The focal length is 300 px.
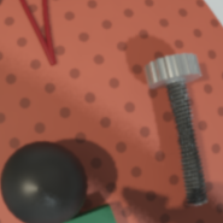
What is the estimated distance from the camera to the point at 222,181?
0.277m

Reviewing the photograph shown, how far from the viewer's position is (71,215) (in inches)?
8.12

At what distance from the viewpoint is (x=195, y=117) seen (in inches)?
11.12

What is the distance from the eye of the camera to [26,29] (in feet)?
0.888
